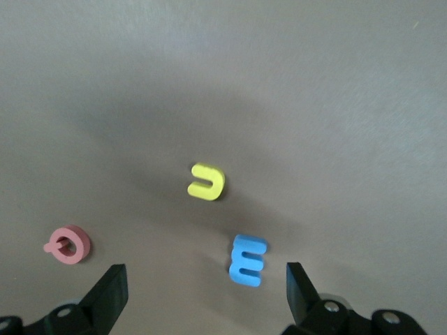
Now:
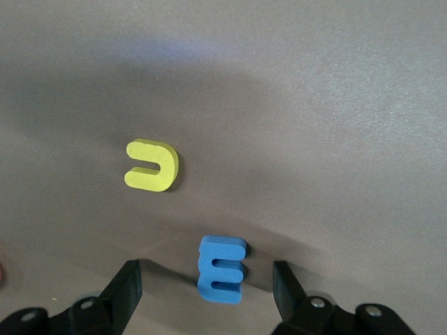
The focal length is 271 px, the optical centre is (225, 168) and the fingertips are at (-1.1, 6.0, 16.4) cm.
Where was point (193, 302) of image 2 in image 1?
[224, 283]
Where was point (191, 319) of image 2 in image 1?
[221, 296]
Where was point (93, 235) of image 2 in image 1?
[159, 227]
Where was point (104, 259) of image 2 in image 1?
[164, 246]
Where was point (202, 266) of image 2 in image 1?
[234, 256]
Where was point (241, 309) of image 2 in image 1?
[260, 291]
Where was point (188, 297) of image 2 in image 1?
[221, 279]
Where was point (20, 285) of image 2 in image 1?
[101, 258]
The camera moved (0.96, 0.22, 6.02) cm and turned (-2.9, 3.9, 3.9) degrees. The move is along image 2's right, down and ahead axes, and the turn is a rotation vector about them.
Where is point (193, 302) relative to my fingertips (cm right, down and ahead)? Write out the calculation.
Match in image 1: (224, 283)
Lens distortion: small
Without the rotation = (224, 283) rotated by (2.9, -3.9, -3.9) degrees = (213, 268)
Shift in y = 268 − 302 = -34 px
Pixels from centre = 268 − 168 = 100 px
Depth = (focal length × move down − pixels from centre × move ahead) / shift = (271 × 0.22 − 100 × 6.02) / (-34) = (59.62 − 602) / (-34) = -542.38 / (-34) = 16.0 cm
Right of the camera = (x − centre x) × depth / focal length = (193 − 225) × 16.0 / 271 = -1.9 cm
Down from the camera = (y − centre y) × depth / focal length = (302 − 168) × 16.0 / 271 = 7.9 cm
Offset = (right, down, depth) − fingertips = (-1.9, 7.9, 16.0) − (-1.1, 6.0, 16.4) = (-0.8, 1.9, -0.4) cm
Between the fingers? no
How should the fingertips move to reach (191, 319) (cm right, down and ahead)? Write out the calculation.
Match in image 1: (221, 296)
Lens distortion: small
Without the rotation = (221, 296) rotated by (2.9, -3.9, -3.9) degrees = (211, 280)
Shift in y = 280 − 319 = -39 px
Pixels from centre = 280 − 168 = 112 px
Depth = (focal length × move down − pixels from centre × move ahead) / shift = (271 × 0.22 − 112 × 6.02) / (-39) = (59.62 − 674.24) / (-39) = -614.62 / (-39) = 15.8 cm
Right of the camera = (x − centre x) × depth / focal length = (191 − 225) × 15.8 / 271 = -2.0 cm
Down from the camera = (y − centre y) × depth / focal length = (319 − 168) × 15.8 / 271 = 8.8 cm
Offset = (right, down, depth) − fingertips = (-2.0, 8.8, 15.8) − (-1.1, 6.0, 16.4) = (-0.9, 2.8, -0.6) cm
Between the fingers? no
